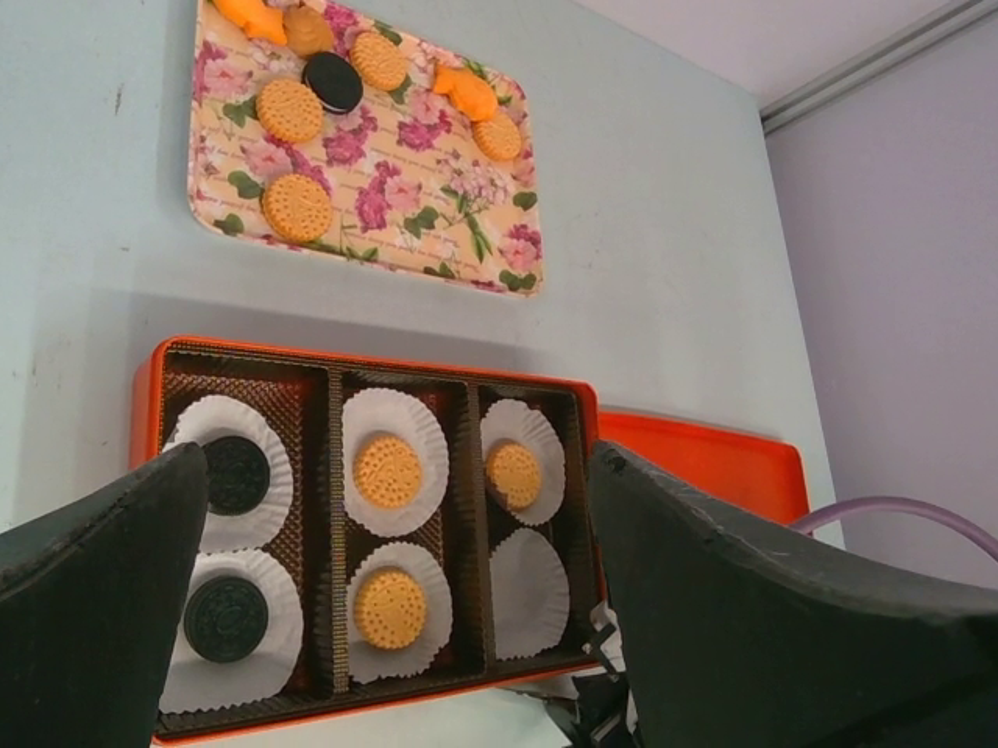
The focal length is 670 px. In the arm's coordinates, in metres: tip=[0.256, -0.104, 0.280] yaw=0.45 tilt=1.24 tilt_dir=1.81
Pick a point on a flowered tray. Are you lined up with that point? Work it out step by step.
Flowered tray: at (434, 206)
Going straight down, the gripper lands at: (145, 529)
Gap right in the picture ~ 0.193 m
Gap up in the picture ~ 0.258 m
Picture right, in the arm's axes = (cos(yaw), sin(yaw)) = (cos(0.45), sin(0.45)) = (0.900, 0.435)
Picture up, in the arm's axes = (-sin(yaw), cos(yaw)) = (-0.435, 0.900)
Move = gap right * picture right + gap up * picture up = 0.193 * (0.900, 0.435) + 0.258 * (-0.435, 0.900) = (0.061, 0.316) m
New position = tip + move = (0.256, -0.104) + (0.061, 0.316) = (0.317, 0.212) m
Distance to move = sqrt(0.061**2 + 0.316**2) = 0.322 m
Lined up (within 0.02 m)? 0.322 >= 0.02, so no
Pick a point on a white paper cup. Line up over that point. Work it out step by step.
White paper cup: at (217, 416)
Going straight down, the gripper lands at: (145, 529)
Gap right in the picture ~ 0.033 m
Gap up in the picture ~ 0.065 m
Picture right, in the arm's axes = (cos(yaw), sin(yaw)) = (cos(0.45), sin(0.45)) = (0.900, 0.435)
Picture up, in the arm's axes = (-sin(yaw), cos(yaw)) = (-0.435, 0.900)
Move = gap right * picture right + gap up * picture up = 0.033 * (0.900, 0.435) + 0.065 * (-0.435, 0.900) = (0.001, 0.073) m
New position = tip + move = (0.256, -0.104) + (0.001, 0.073) = (0.257, -0.031) m
Distance to move = sqrt(0.001**2 + 0.073**2) = 0.073 m
Already lined up (within 0.02 m)? 0.073 >= 0.02, so no
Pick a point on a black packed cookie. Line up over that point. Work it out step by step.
Black packed cookie: at (332, 78)
Going straight down, the gripper lands at: (145, 529)
Gap right in the picture ~ 0.096 m
Gap up in the picture ~ 0.329 m
Picture right, in the arm's axes = (cos(yaw), sin(yaw)) = (cos(0.45), sin(0.45)) = (0.900, 0.435)
Picture up, in the arm's axes = (-sin(yaw), cos(yaw)) = (-0.435, 0.900)
Move = gap right * picture right + gap up * picture up = 0.096 * (0.900, 0.435) + 0.329 * (-0.435, 0.900) = (-0.057, 0.338) m
New position = tip + move = (0.256, -0.104) + (-0.057, 0.338) = (0.199, 0.234) m
Distance to move = sqrt((-0.057)**2 + 0.338**2) = 0.343 m
Already lined up (within 0.02 m)? 0.343 >= 0.02, so no
